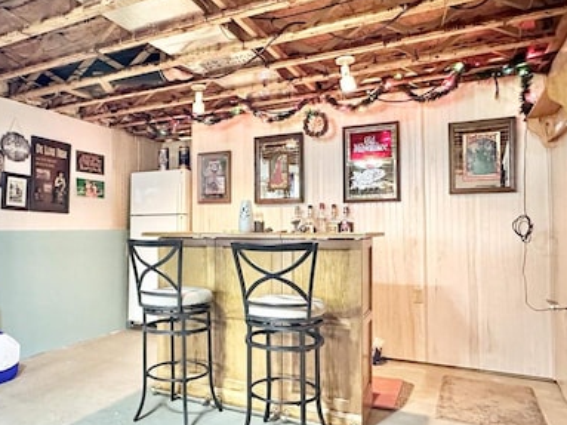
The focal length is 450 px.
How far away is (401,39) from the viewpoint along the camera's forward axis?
3.42 metres

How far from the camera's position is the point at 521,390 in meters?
3.83

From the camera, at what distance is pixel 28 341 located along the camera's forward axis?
13.5 feet

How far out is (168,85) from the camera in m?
4.19

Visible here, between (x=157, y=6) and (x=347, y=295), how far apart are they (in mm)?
2129

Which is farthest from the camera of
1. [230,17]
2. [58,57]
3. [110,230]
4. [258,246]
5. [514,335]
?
[110,230]

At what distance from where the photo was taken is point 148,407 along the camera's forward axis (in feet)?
9.88

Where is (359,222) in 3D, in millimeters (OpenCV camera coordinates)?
(717, 104, 4678)

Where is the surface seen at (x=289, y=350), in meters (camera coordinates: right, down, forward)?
(0.02, 0.73, 2.41)

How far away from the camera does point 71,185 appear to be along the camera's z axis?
4.76 meters

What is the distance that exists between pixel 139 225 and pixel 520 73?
163 inches

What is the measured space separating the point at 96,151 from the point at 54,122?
27.5 inches

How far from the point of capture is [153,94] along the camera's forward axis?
4.36m

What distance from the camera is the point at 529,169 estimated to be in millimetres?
4212

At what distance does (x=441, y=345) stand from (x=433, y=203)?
1.30 metres

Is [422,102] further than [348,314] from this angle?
Yes

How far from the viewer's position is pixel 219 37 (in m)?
3.27

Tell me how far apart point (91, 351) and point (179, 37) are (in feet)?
10.4

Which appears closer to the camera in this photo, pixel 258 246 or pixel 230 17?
pixel 258 246

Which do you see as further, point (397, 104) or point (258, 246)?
point (397, 104)

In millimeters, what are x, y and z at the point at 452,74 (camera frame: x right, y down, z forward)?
(1394, -1167, 4133)

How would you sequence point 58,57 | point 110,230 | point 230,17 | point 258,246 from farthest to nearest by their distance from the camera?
1. point 110,230
2. point 58,57
3. point 230,17
4. point 258,246

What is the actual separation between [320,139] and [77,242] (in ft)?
9.47
